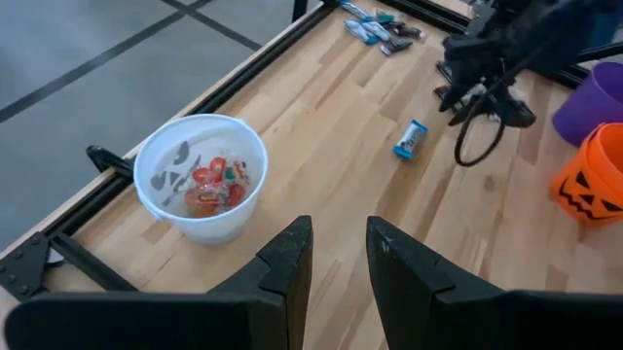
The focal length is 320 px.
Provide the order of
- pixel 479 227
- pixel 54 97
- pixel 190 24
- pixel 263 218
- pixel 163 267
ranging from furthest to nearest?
1. pixel 190 24
2. pixel 54 97
3. pixel 479 227
4. pixel 263 218
5. pixel 163 267

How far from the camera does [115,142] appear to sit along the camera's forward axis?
4.891 feet

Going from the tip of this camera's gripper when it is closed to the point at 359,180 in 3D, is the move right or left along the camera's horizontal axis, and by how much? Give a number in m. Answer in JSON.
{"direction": "right", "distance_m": 0.066}

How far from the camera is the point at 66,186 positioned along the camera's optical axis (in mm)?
1338

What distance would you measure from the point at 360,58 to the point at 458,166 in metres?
0.312

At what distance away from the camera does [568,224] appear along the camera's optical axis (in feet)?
1.735

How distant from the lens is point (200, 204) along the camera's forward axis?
41.0 cm

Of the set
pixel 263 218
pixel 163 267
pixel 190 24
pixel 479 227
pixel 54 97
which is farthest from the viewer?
pixel 190 24

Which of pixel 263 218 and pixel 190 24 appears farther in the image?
pixel 190 24

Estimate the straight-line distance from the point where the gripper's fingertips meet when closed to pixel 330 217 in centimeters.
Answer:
36.8

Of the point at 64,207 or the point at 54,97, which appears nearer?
the point at 64,207

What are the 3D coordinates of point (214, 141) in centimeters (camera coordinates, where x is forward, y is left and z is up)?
(42.9, 13.4, 4.9)

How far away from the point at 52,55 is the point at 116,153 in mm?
823

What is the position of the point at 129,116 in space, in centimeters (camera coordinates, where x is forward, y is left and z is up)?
(158.4, 92.9, 31.1)

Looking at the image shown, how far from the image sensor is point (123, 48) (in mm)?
1845

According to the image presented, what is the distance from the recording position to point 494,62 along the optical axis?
0.393 metres

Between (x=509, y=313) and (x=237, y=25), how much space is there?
2.380m

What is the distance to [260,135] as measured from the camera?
21.13 inches

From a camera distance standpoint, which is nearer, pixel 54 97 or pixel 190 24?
pixel 54 97

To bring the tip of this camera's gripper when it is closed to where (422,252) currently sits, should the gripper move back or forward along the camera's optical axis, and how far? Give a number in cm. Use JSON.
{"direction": "back", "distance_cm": 3.3}

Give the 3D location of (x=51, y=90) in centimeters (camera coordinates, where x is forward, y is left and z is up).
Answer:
(160.2, 134.9, 44.6)

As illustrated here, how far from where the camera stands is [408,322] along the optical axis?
7.2 cm

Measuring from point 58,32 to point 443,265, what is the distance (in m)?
2.498

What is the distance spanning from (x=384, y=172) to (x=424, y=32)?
45.9 centimetres

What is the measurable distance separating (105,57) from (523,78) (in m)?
2.036

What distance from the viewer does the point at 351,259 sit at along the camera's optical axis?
44.5 centimetres

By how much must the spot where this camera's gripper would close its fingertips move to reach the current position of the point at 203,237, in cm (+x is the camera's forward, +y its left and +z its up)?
(28.4, 14.7, -5.6)
